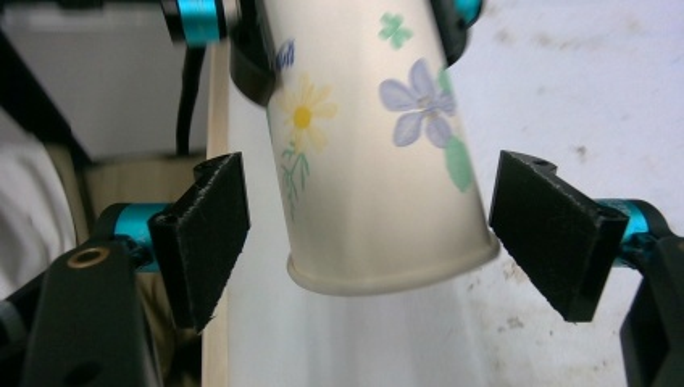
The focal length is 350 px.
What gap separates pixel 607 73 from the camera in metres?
0.30

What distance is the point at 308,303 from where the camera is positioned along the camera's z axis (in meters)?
0.20

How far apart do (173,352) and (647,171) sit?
404 mm

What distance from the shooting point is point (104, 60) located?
119.7 centimetres

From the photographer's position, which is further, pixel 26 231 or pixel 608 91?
pixel 608 91

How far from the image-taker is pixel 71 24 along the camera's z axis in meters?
1.27

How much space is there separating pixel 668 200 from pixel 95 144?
124.4 cm

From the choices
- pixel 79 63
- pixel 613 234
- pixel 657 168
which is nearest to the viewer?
pixel 613 234

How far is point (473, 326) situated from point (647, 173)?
0.18m

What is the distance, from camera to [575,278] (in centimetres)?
7.2

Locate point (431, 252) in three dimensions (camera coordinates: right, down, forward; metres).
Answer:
(0.026, 0.017, 0.101)

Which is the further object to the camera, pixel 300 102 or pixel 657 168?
pixel 657 168

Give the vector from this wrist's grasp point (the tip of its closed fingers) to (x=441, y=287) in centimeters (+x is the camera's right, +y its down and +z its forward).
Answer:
(5.1, 5.0, 9.7)

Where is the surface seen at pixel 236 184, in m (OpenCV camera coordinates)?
(-0.031, -0.002, 0.102)

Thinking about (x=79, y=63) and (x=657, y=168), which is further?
(x=79, y=63)

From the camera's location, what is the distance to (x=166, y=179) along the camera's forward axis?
340mm

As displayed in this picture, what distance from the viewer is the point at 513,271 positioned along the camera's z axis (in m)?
0.22

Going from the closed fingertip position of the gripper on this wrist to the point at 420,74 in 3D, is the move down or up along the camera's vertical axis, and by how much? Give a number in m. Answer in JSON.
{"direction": "up", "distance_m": 0.041}

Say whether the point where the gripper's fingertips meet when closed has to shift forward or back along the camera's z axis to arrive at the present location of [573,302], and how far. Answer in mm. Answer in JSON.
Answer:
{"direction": "back", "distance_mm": 40}

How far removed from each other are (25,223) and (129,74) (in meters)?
1.10

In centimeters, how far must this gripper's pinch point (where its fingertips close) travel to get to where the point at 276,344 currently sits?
11.9

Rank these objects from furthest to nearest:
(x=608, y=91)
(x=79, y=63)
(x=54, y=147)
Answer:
1. (x=79, y=63)
2. (x=54, y=147)
3. (x=608, y=91)

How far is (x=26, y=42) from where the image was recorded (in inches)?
47.71

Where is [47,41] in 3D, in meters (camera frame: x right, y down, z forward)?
(-1.031, -0.534, 1.223)

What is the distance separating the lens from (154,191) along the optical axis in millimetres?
332

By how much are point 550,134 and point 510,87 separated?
0.05m

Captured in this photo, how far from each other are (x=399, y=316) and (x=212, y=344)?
0.10 metres
